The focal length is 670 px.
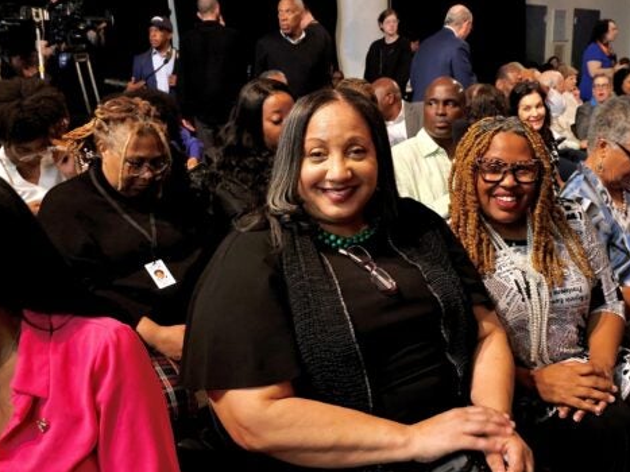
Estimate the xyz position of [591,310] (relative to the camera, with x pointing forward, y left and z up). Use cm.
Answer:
(202, -85, -23)

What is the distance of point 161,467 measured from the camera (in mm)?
1209

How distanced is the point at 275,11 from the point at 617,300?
637 cm

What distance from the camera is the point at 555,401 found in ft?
5.78

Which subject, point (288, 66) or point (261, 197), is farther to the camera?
point (288, 66)

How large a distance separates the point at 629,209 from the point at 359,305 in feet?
4.81

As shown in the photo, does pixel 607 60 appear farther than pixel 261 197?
Yes

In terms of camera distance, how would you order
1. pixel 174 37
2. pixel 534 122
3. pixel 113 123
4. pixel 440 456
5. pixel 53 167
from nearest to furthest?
1. pixel 440 456
2. pixel 113 123
3. pixel 53 167
4. pixel 534 122
5. pixel 174 37

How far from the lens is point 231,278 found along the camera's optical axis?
1419 millimetres

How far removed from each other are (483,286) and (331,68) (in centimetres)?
391

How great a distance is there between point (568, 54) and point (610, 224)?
10.7 meters

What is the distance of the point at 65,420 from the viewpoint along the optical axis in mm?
1177

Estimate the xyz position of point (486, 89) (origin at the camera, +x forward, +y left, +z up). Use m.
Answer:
(3.83, -0.99, 0.85)

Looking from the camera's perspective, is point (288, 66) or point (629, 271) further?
point (288, 66)

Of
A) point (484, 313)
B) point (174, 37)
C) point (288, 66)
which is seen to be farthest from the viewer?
point (174, 37)

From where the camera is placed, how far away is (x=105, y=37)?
244 inches

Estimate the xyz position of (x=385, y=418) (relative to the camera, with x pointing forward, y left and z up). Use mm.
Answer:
(1436, -152, -393)

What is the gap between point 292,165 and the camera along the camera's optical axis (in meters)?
1.55

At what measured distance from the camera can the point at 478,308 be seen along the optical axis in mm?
1681

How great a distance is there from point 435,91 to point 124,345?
7.48 ft

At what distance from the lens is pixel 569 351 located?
1919mm

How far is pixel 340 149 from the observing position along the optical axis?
1511 millimetres

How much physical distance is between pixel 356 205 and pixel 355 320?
0.87 ft
